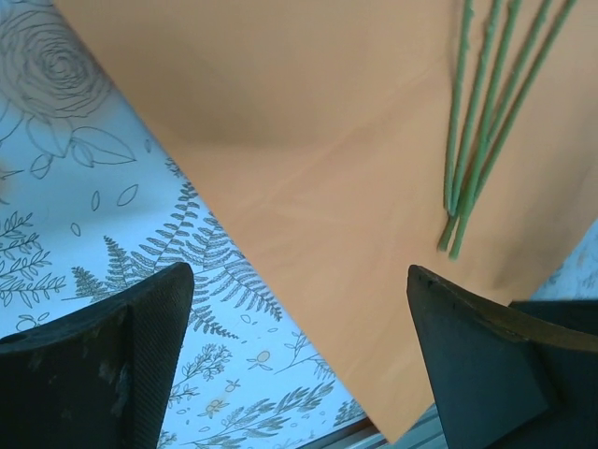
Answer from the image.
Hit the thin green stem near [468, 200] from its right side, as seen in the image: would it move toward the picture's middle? yes
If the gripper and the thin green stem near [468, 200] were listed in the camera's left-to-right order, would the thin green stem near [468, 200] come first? no
